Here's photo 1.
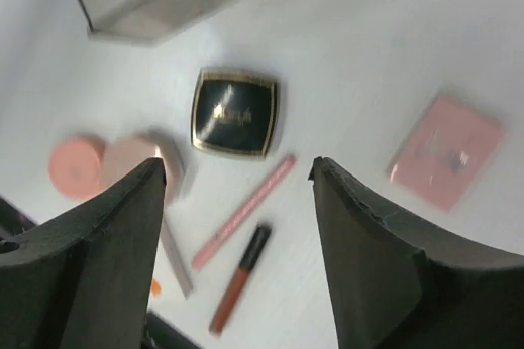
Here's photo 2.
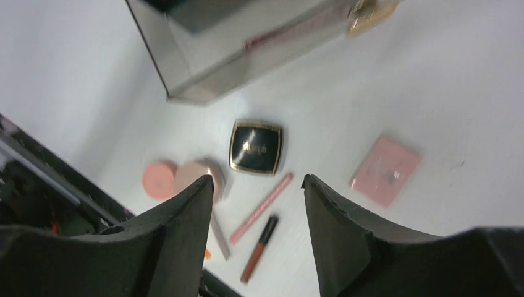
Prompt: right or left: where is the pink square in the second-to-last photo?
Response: right

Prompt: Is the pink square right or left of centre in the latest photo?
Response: right

